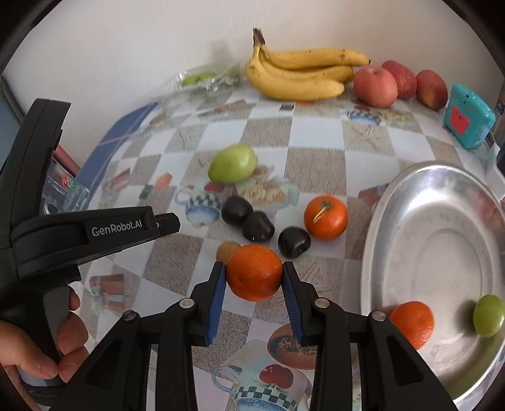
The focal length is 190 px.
Zoomed in at the top of this image and scrolling down, which of the orange near column 253, row 268 or the green fruit near column 234, row 163 comes into view first? the green fruit
Suppose a laser rangefinder on the camera measures both. Which reflection returns sooner, the green fruit near column 234, row 163 or the orange near column 253, row 268? the orange
If a portrait-mode effect kept the foreground crisp and blurred the background, which of the green fruit near column 234, row 163 or the orange near column 253, row 268 would end up blurrier? the green fruit
